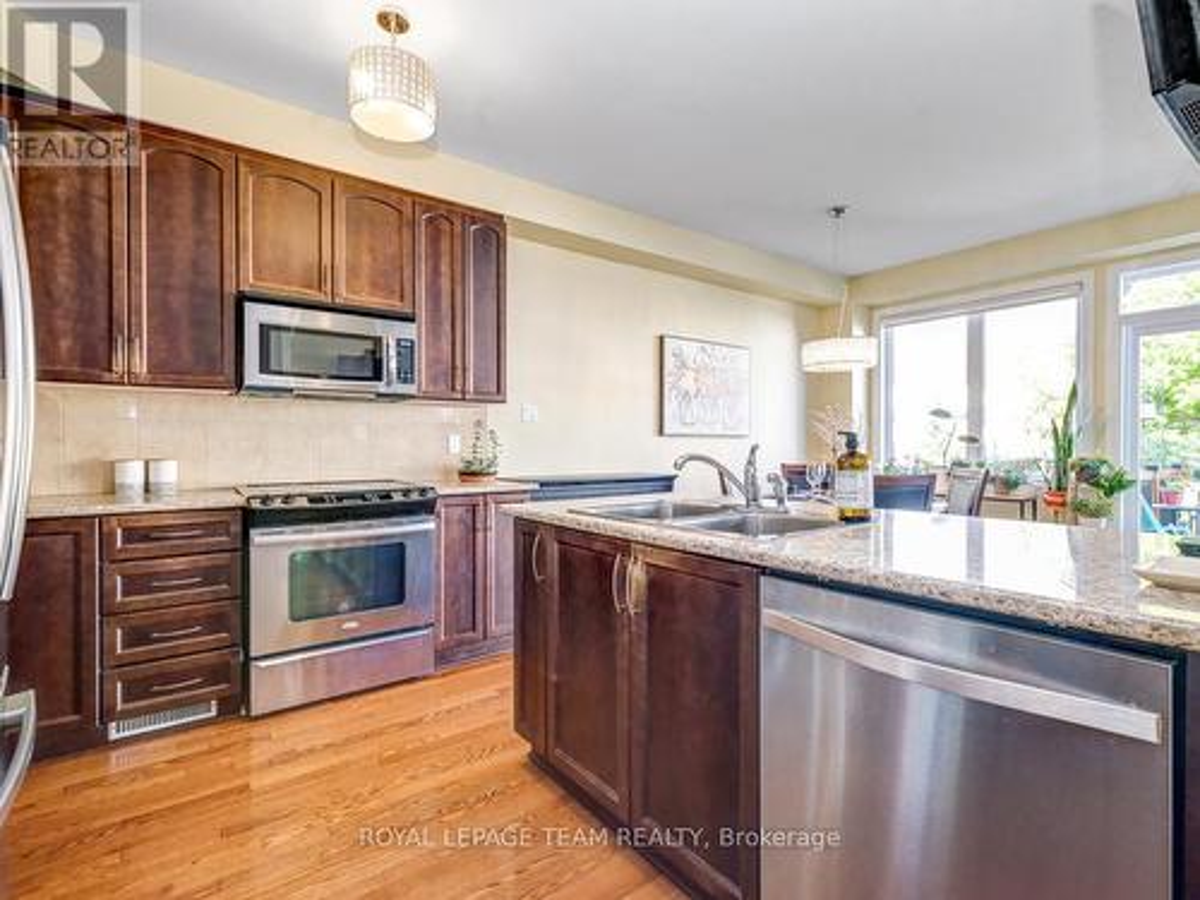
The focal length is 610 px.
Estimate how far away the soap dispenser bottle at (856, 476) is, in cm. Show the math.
Endpoints: (852, 431), (854, 522)
Real size: about 26.6 cm
Size in pixels = sqrt((854 - 852)^2 + (522 - 431)^2) = 91 px
Depth = focal length * real size / size in pixels = 610 * 26.6 / 91 = 178.3 cm
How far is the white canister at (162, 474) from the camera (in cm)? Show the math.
Endpoints: (162, 458), (162, 494)
Real size: about 15.4 cm
Size in pixels = 494 - 458 = 36 px
Depth = focal length * real size / size in pixels = 610 * 15.4 / 36 = 260.9 cm
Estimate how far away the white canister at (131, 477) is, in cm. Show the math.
Endpoints: (130, 459), (130, 496)
Real size: about 16.0 cm
Size in pixels = 496 - 459 = 37 px
Depth = focal length * real size / size in pixels = 610 * 16.0 / 37 = 263.8 cm
